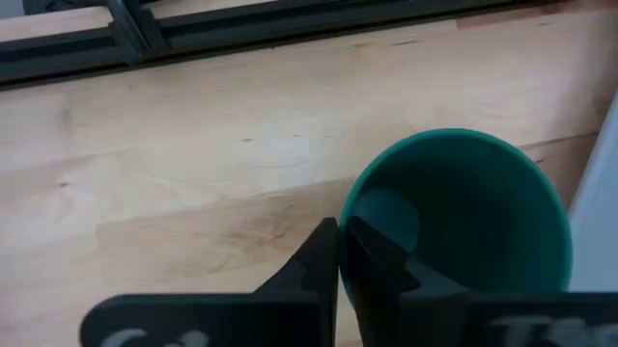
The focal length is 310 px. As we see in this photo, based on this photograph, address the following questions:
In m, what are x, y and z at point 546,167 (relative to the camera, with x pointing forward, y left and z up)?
(0.208, -0.158, 0.006)

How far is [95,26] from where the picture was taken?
190mm

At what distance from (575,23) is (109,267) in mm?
350

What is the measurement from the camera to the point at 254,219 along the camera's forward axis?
199 mm

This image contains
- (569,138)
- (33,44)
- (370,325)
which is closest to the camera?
(370,325)

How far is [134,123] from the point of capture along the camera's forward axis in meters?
0.200

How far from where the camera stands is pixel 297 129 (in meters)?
0.204

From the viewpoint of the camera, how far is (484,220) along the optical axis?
0.451ft

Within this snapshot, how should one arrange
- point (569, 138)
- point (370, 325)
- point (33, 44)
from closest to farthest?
point (370, 325)
point (33, 44)
point (569, 138)

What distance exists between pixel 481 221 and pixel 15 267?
10.46 inches

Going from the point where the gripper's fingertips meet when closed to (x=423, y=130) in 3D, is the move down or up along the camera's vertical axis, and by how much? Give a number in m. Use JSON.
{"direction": "up", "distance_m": 0.050}

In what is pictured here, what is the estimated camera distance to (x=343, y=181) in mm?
203

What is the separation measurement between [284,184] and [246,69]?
80mm

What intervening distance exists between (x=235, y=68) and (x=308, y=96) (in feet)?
0.169

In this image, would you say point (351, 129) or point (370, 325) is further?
point (351, 129)

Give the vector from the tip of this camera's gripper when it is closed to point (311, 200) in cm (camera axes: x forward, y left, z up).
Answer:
(9.2, 1.0, 0.4)

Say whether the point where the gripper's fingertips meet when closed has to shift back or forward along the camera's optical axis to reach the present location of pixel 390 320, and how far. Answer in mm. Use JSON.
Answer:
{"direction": "back", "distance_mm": 48}

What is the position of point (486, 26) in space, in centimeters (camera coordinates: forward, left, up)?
(21.3, -12.0, 10.3)

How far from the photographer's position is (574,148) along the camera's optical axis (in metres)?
0.210

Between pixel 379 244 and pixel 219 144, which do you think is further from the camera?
pixel 219 144

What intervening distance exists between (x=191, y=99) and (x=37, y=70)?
0.303 ft

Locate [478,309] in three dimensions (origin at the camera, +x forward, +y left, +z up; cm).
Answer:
(3.5, -1.9, -1.5)

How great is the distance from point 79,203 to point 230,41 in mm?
140

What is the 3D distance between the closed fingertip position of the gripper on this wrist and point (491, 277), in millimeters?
70

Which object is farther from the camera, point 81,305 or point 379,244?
point 81,305

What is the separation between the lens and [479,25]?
213 mm

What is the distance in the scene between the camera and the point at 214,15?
19.2 cm
